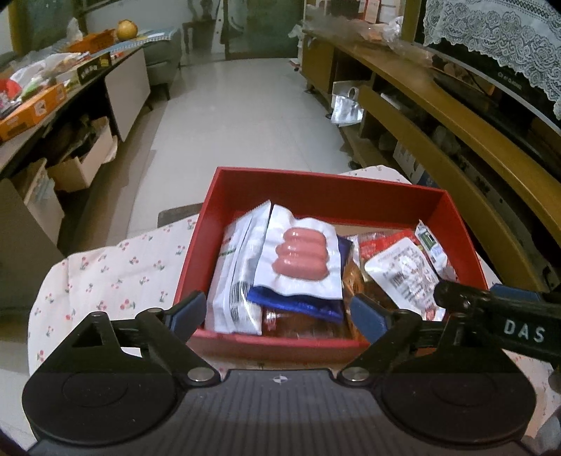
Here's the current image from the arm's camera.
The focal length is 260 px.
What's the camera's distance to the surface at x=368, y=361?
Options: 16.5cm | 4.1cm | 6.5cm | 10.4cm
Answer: 6.5cm
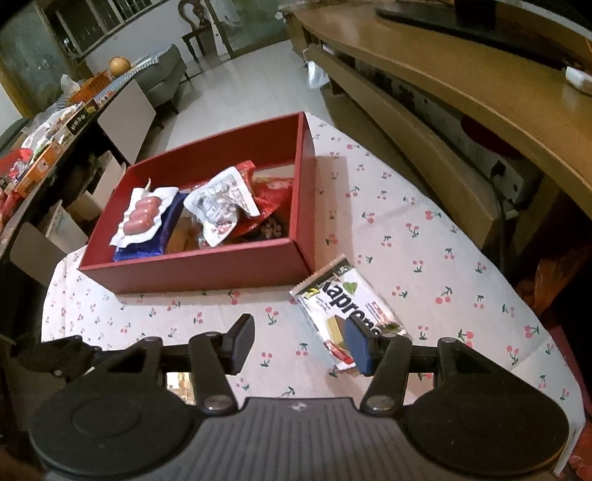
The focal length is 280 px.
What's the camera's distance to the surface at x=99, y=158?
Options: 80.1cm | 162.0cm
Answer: 80.1cm
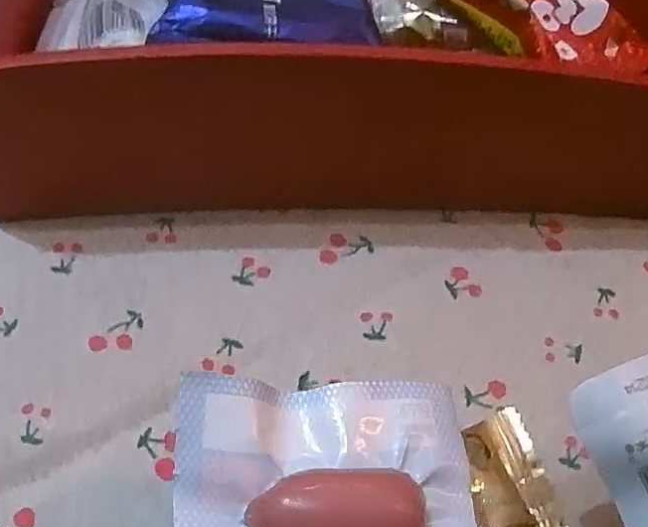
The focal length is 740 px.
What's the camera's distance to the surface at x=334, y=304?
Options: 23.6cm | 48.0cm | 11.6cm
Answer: 23.6cm
